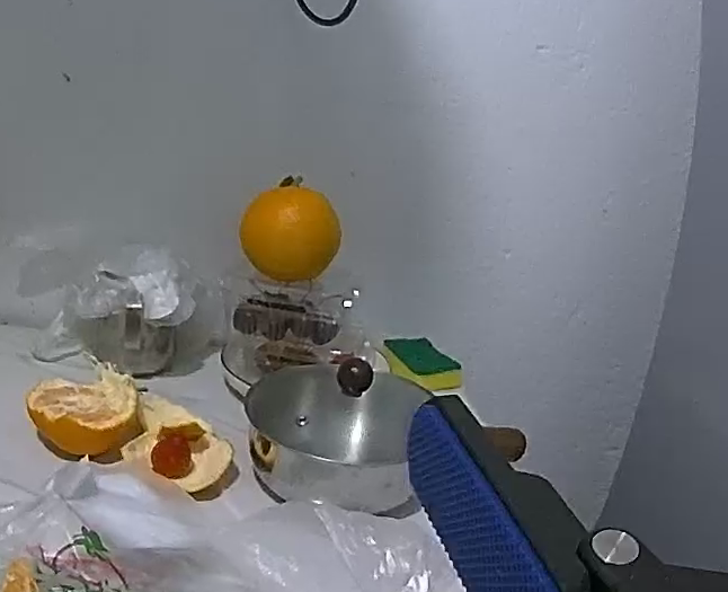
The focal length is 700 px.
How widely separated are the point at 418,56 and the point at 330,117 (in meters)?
0.121

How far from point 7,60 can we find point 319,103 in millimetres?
357

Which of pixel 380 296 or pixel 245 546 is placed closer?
pixel 245 546

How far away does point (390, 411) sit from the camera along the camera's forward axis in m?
0.571

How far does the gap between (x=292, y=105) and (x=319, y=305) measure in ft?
0.746

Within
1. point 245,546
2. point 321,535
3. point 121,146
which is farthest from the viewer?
point 121,146

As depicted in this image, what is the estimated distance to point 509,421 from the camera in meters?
0.904

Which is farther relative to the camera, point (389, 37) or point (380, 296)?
point (380, 296)

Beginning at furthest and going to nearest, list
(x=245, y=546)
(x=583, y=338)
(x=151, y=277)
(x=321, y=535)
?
(x=583, y=338), (x=151, y=277), (x=245, y=546), (x=321, y=535)

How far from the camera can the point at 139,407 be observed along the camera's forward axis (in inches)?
22.12

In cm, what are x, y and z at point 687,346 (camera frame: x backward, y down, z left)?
(-62.9, 5.7, -32.2)

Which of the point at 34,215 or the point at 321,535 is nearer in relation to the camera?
the point at 321,535

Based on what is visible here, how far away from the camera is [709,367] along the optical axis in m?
0.567

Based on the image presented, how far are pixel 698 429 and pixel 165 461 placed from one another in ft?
1.508

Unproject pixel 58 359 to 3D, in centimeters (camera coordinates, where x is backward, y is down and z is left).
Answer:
(-69.5, 7.4, 32.5)

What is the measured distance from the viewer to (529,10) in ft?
2.440

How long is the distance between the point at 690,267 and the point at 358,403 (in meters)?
0.372

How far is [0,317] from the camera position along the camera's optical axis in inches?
29.81

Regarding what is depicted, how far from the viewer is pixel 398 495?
52.2 centimetres

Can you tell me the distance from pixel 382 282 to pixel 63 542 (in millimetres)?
516

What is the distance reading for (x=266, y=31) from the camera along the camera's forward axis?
0.705 metres

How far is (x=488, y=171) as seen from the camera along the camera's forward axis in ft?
2.604

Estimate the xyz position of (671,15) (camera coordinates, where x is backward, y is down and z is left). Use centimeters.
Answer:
(-77.2, -32.6, -41.2)
